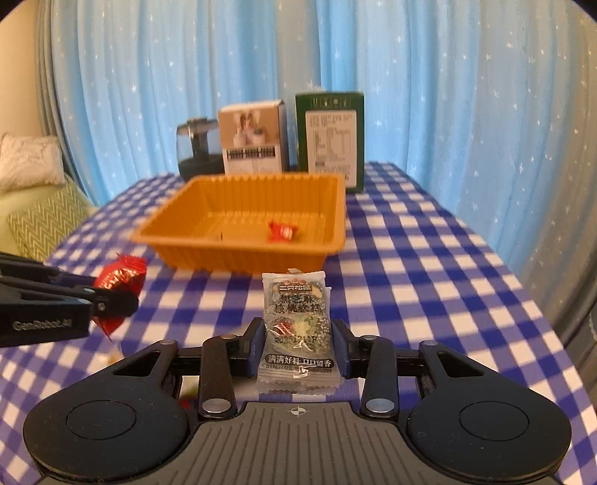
(1) What's the depth of the red snack seen at (119, 279) in this frame? Reply in plain English.
Solution: Its depth is about 0.167 m.
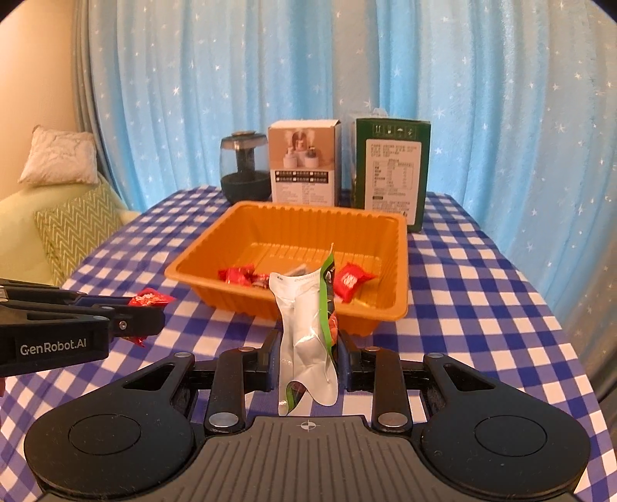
(2) What's the depth of the silver-and-green pouch seen at (309, 328) in this frame? Reply in plain English.
Solution: Its depth is about 0.137 m.
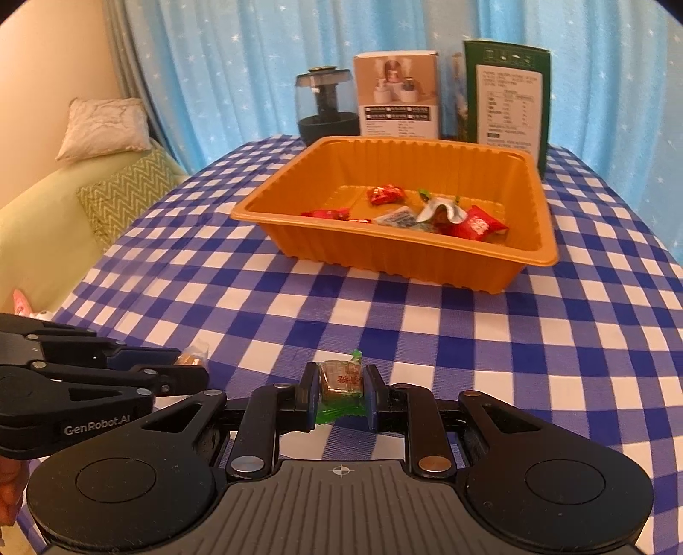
(3) What's the depth of the green-wrapped candy seen at (340, 381) in this frame? Reply in plain English.
Solution: Its depth is about 0.130 m.
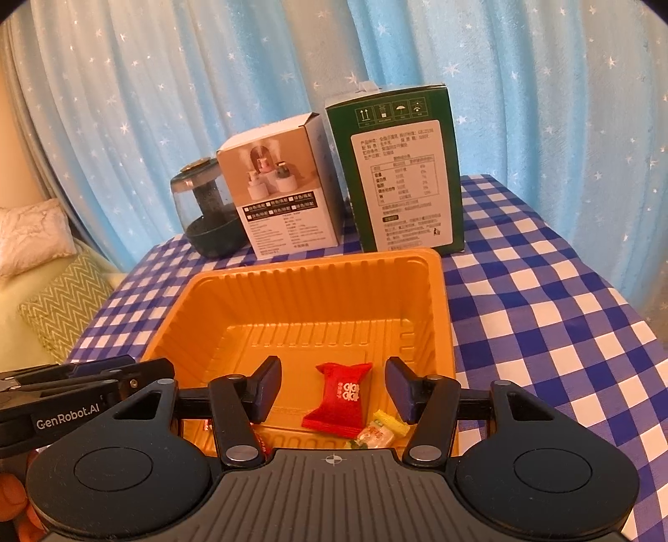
(4) What's the depth of the blue-and-white checked cloth seen at (543, 317) in this frame? Reply in plain English.
Solution: Its depth is about 0.254 m.
